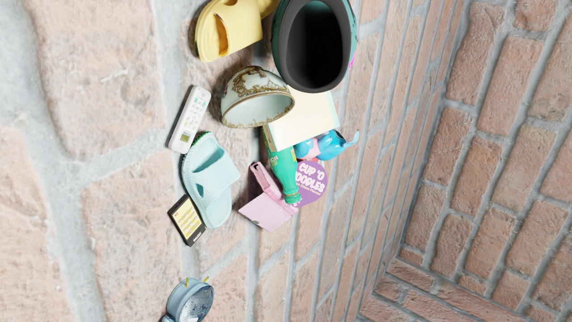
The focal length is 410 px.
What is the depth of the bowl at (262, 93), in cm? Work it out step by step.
Edge pixels: (220, 102), (294, 102)
Real span parallel to the image plane ≈ 15.7 cm
Span in the image = 294 - 220 = 74 px
Depth = focal length × real span / span in the image = 410 × 15.7 / 74 = 87.0 cm
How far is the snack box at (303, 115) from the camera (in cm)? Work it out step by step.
Edge pixels: (263, 127), (333, 100)
Real span parallel to the image plane ≈ 18.4 cm
Span in the image = √((333 - 263)² + (127 - 100)²) = 75 px
Depth = focal length × real span / span in the image = 410 × 18.4 / 75 = 100.6 cm
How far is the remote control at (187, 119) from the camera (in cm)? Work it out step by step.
Edge pixels: (203, 87), (176, 152)
Real span parallel to the image plane ≈ 13.5 cm
Span in the image = √((203 - 176)² + (152 - 87)²) = 70 px
Depth = focal length × real span / span in the image = 410 × 13.5 / 70 = 79.1 cm
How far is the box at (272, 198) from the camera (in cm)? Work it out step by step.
Edge pixels: (249, 167), (289, 218)
Real span parallel to the image plane ≈ 18.2 cm
Span in the image = √((289 - 249)² + (218 - 167)²) = 65 px
Depth = focal length × real span / span in the image = 410 × 18.2 / 65 = 114.8 cm
